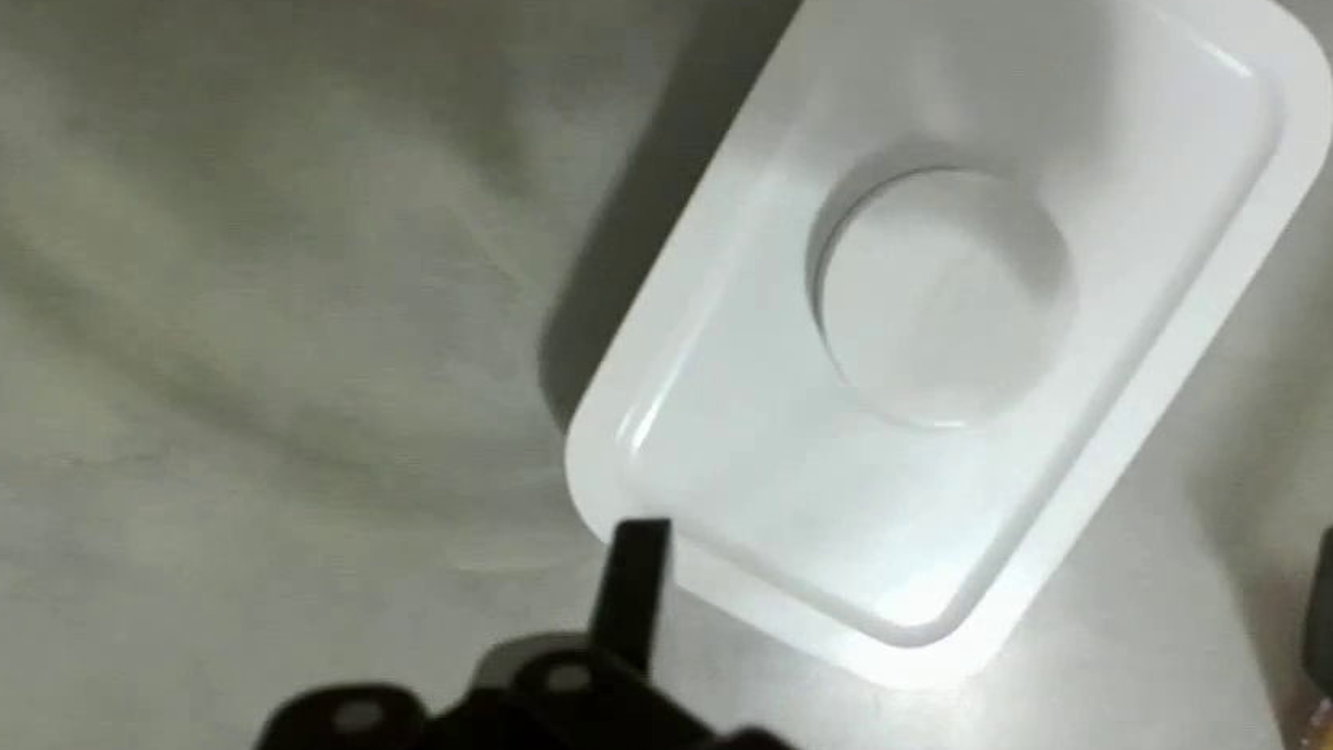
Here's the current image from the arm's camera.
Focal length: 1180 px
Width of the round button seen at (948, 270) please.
About 6.0 cm
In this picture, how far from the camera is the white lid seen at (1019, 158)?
About 26.8 cm
